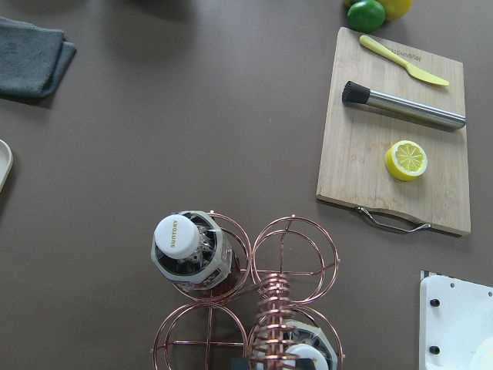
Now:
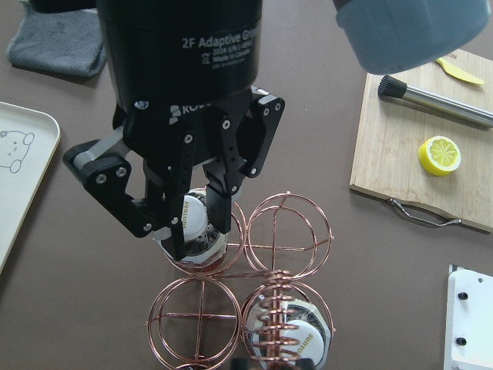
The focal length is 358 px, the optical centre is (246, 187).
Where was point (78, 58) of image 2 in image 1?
[31, 78]
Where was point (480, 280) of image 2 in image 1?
[452, 285]
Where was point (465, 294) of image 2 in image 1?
[437, 301]
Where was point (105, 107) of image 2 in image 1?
[60, 128]
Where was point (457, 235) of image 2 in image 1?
[428, 240]
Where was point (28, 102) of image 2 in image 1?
out of view
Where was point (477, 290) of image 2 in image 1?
[450, 295]
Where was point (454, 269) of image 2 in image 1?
[425, 275]
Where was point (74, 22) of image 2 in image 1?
[26, 42]
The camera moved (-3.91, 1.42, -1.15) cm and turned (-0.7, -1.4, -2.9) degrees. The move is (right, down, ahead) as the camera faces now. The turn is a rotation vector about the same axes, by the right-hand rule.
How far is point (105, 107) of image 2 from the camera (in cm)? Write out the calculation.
Same point in image 1: (60, 128)
Lens distortion: small
Without the rotation = (60, 128) rotated by (0.7, 1.4, 2.9) degrees = (74, 115)
Shift in x = 74 - 105 = -31 px
Pixels from centre = 74 - 246 = -172 px
Depth = (focal length * move right - pixels from centre * move ahead) / shift = (358 * (-3.91) - (-172) * (-1.15)) / (-31) = (-1399.78 - 197.8) / (-31) = -1597.58 / (-31) = 51.5 cm
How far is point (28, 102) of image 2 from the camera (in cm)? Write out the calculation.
Same point in image 1: out of view, so can't triangulate
Depth by eye ≈ 50.0 cm
